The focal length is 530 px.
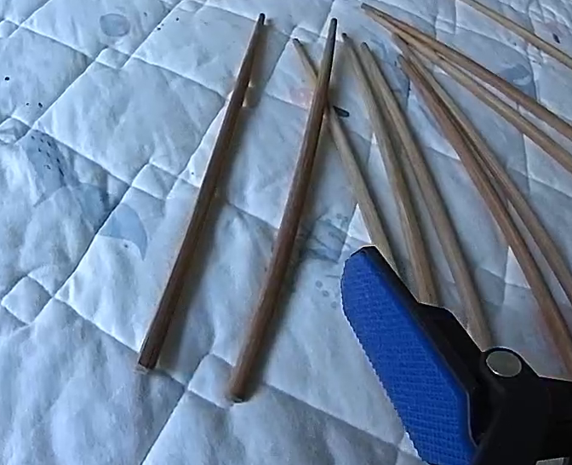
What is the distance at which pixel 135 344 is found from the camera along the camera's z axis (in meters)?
0.18

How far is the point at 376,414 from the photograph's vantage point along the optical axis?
0.18m

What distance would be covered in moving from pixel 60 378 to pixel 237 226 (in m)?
0.10

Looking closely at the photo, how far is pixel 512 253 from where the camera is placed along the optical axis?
24.2cm

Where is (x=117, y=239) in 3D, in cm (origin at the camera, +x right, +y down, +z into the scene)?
(-6.7, 0.4, 20.5)

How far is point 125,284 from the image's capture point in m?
0.19

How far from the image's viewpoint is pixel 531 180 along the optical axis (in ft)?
0.91

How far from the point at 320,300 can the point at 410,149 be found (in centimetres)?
10.0

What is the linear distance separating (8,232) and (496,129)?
27.0 cm

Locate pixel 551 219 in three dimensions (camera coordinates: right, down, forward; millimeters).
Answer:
(145, 2, 261)

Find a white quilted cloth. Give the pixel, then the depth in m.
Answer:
[5,152], 0.217 m

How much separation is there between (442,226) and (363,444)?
10.6cm

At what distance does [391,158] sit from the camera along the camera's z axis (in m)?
0.26

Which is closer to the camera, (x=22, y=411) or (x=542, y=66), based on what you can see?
(x=22, y=411)

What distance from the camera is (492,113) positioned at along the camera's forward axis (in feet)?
1.01

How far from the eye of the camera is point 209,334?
19.0 cm

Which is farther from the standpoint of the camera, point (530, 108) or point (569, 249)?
point (530, 108)

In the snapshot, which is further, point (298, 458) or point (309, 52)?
point (309, 52)
